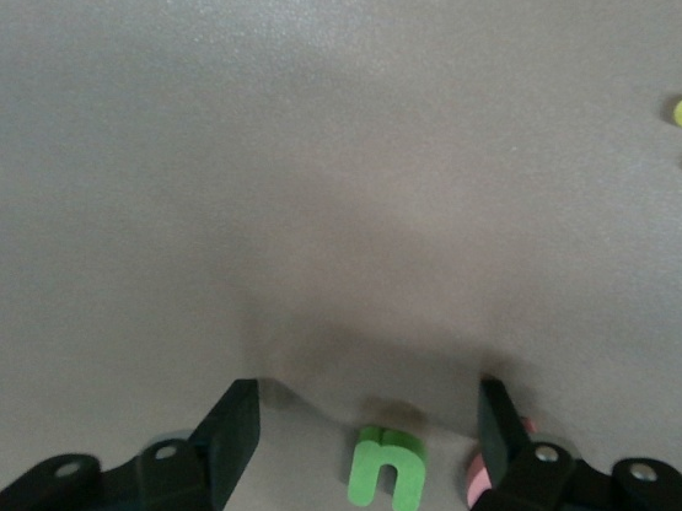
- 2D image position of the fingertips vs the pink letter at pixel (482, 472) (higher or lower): Higher.
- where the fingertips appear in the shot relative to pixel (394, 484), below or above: Above.
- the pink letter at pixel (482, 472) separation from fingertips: 0.04 m.
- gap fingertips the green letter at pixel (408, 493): 0.03 m.
